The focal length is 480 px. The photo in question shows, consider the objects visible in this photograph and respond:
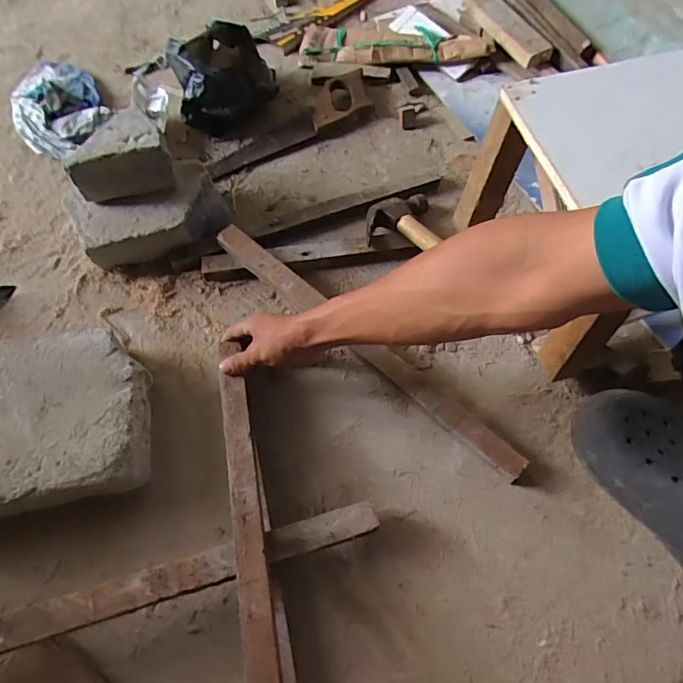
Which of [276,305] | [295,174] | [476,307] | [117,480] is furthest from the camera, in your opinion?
[295,174]

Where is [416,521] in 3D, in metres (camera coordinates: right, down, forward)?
(0.084, 0.202, 0.539)

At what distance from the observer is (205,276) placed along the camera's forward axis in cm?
68.4

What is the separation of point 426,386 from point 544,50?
2.217 ft

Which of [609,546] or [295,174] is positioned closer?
[609,546]

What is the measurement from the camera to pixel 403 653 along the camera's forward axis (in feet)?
1.59

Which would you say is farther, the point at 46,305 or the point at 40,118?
the point at 40,118

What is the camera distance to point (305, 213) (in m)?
0.72

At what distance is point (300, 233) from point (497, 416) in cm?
38.3

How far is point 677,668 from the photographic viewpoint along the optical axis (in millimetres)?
471

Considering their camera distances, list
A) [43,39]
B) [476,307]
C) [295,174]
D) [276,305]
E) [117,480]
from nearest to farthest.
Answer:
[476,307] < [117,480] < [276,305] < [295,174] < [43,39]

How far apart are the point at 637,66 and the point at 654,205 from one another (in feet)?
1.40

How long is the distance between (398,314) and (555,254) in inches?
5.45

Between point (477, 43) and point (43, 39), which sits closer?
point (477, 43)

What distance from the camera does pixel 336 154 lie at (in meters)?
0.81

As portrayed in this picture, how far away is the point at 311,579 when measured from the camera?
51.2cm

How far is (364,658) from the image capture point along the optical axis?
19.04 inches

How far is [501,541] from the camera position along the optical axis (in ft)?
1.73

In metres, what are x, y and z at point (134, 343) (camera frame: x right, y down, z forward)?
(-0.282, 0.003, 0.651)

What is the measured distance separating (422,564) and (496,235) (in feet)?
1.19

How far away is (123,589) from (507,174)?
25.28 inches

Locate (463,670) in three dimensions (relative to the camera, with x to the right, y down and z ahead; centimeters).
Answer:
(12.2, 32.6, 47.5)

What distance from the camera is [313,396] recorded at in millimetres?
611
